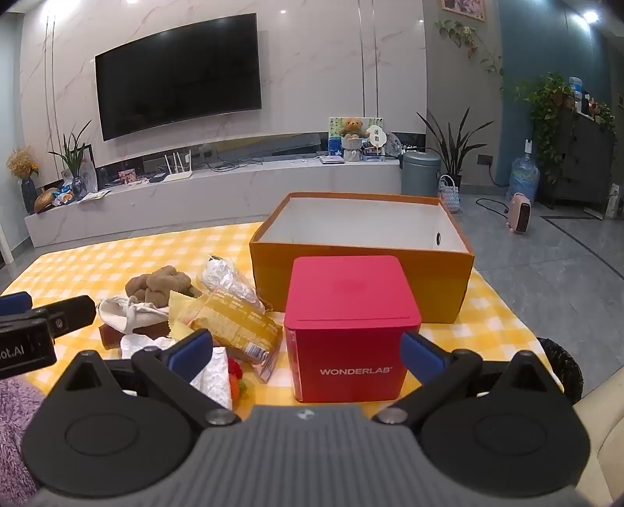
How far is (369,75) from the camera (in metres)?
1.632

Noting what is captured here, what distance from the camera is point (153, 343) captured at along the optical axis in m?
0.277

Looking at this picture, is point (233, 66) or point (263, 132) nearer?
point (233, 66)

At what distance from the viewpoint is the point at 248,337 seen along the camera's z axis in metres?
0.326

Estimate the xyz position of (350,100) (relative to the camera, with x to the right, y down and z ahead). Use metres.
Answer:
(0.279, -1.085, 1.724)

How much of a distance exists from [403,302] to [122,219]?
2.099 meters

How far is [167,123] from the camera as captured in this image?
5.293 feet

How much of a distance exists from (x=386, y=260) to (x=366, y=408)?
0.163 m

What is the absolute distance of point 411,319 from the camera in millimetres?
233

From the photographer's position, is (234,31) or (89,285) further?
(234,31)

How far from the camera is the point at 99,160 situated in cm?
173.9

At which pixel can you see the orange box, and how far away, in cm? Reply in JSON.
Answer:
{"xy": [364, 227], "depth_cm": 53.8}

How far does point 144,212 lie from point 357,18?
1954 mm

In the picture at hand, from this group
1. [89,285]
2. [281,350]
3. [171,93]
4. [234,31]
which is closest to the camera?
[281,350]

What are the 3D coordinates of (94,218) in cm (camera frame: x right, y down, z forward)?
(-159.5, -33.1, 173.2)

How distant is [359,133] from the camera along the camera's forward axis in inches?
70.68

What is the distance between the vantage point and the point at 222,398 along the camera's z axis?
0.831 ft

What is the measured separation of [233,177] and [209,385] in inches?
64.24
